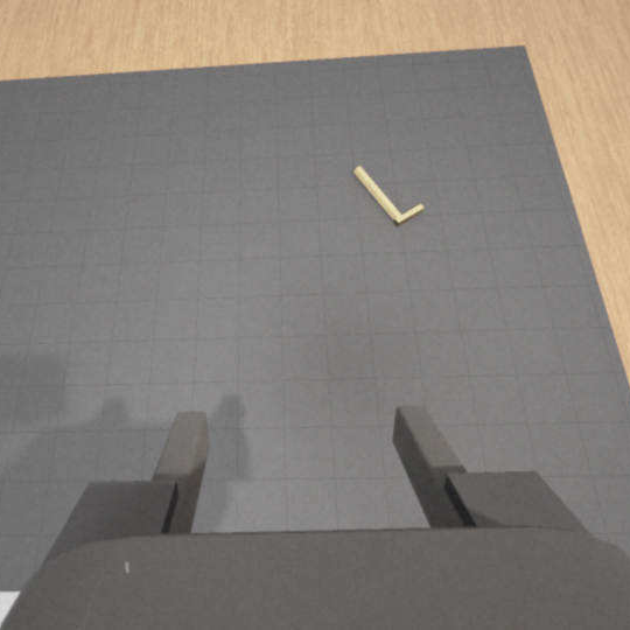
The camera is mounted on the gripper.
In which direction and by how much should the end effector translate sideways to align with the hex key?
Right: 9.0 centimeters

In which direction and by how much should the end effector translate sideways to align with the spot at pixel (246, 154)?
Left: 3.2 centimeters

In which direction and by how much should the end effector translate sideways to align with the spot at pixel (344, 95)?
Right: 6.4 centimeters

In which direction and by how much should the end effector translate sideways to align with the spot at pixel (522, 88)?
Right: 23.4 centimeters

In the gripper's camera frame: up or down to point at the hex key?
Up

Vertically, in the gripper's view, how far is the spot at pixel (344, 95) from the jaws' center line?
Up: 13.9 centimeters

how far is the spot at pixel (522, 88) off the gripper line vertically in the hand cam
Up: 14.4 centimeters

